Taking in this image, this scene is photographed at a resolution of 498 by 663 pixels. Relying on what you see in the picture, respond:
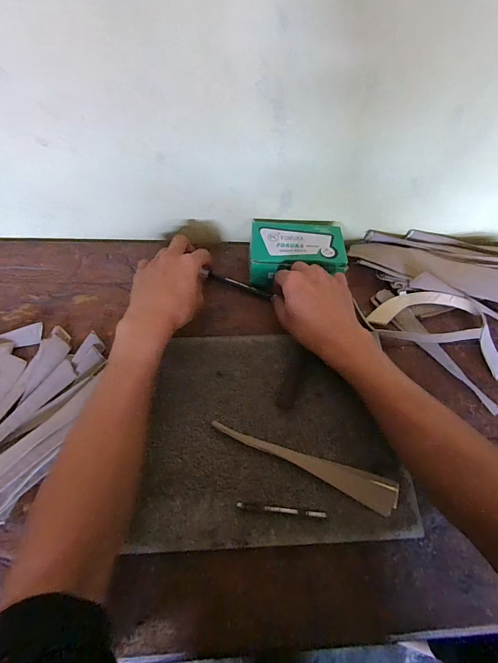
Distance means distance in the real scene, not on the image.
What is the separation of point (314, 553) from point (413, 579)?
0.097 meters

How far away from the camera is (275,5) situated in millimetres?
246

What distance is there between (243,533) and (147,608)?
106 millimetres

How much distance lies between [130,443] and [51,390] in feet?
0.455

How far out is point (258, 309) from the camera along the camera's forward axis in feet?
1.436

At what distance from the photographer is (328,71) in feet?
0.942

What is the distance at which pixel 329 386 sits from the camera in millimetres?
383

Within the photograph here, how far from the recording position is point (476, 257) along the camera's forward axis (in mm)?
465

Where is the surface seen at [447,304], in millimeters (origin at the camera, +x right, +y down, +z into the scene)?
(262, -36, 438)

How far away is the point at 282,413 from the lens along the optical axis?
366mm

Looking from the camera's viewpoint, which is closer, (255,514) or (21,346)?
(255,514)

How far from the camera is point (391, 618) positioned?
31.9 centimetres

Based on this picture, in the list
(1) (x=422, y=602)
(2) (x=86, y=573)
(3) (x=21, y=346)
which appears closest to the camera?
(2) (x=86, y=573)

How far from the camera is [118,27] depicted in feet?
0.841

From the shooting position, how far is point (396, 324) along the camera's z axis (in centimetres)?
43.3

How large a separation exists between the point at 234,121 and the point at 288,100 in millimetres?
54

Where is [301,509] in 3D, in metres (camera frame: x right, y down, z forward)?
(0.052, 0.175, 0.325)

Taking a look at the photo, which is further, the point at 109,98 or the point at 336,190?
the point at 336,190

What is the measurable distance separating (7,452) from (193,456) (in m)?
0.176

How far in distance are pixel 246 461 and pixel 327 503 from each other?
90 millimetres

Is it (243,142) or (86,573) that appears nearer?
(86,573)

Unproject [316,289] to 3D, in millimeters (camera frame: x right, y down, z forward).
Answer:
(70, -44, 345)

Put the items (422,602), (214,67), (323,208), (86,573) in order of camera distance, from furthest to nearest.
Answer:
(323,208) → (422,602) → (214,67) → (86,573)
